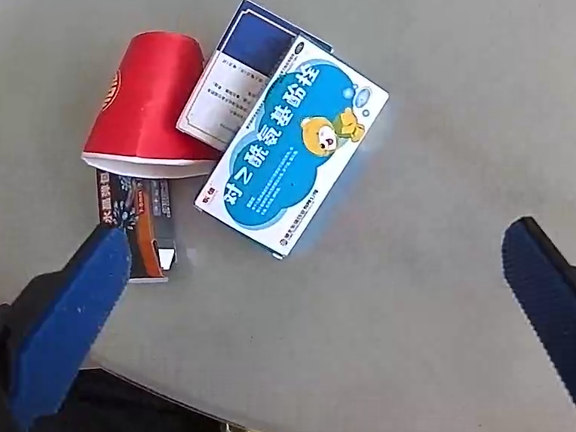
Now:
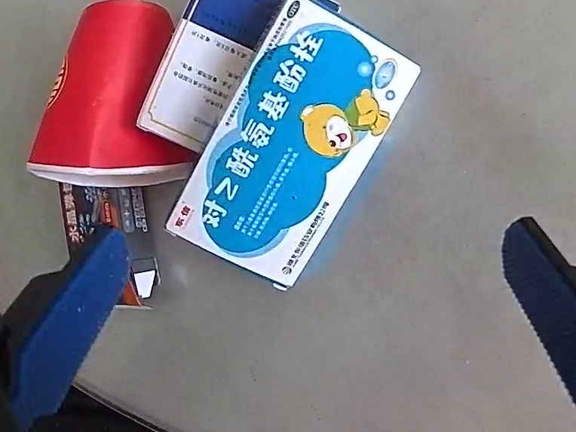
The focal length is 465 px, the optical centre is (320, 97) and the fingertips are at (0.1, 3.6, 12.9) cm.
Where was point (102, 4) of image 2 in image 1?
[149, 34]
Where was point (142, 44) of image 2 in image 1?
[181, 67]
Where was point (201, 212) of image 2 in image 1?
[223, 193]
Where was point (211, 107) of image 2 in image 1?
[234, 117]
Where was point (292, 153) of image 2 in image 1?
[293, 151]
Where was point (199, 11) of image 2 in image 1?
[229, 45]
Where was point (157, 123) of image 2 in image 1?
[192, 126]
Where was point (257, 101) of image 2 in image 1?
[270, 112]
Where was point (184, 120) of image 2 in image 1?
[213, 125]
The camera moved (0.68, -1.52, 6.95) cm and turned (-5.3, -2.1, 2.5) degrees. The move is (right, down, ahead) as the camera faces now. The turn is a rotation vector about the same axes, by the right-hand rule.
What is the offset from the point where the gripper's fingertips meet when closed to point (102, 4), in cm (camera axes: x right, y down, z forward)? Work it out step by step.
Match in image 1: (149, 34)
Lens distortion: too large to triangulate
Estimated depth ≈ 20.6 cm
Right of the camera ≈ -10.7 cm
Down from the camera ≈ -4.5 cm
Offset = (right, down, depth) - fingertips = (-10.7, -4.5, 20.6) - (0.1, 3.6, 12.9) = (-10.8, -8.1, 7.7) cm
Would the fingertips close on that exact spot? no
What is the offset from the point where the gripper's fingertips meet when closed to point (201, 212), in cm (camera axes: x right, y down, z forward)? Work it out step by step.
Match in image 1: (223, 193)
Lens distortion: small
With the camera's turn undone = (223, 193) rotated by (5.3, 2.1, -2.5) degrees = (245, 152)
Disparity in y = 152 - 212 = -60 px
Pixels from centre = 152 - 97 = 55 px
Depth = (focal length × move down - pixels from centre × move ahead) / disparity = (465 × (-1.52) - 55 × 6.95) / (-60) = (-706.8 - 382.25) / (-60) = -1089.05 / (-60) = 18.2 cm
Right of the camera ≈ -4.9 cm
Down from the camera ≈ 4.8 cm
Offset = (right, down, depth) - fingertips = (-4.9, 4.8, 18.2) - (0.1, 3.6, 12.9) = (-5.0, 1.2, 5.3) cm
Would the fingertips close on that exact spot? no
